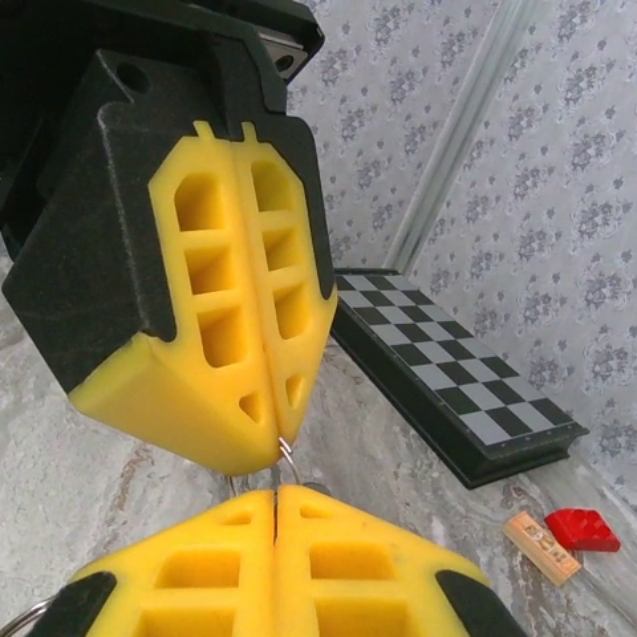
How wide is the small red block at <580, 530>, so I know how far to open the claw?
A: 248 millimeters B: 36 millimeters C: 130 millimeters D: 69 millimeters
Answer: B
Along whichever side is longest, how long is the small red block at <580, 530>?
A: 56 millimeters B: 26 millimeters
Answer: A
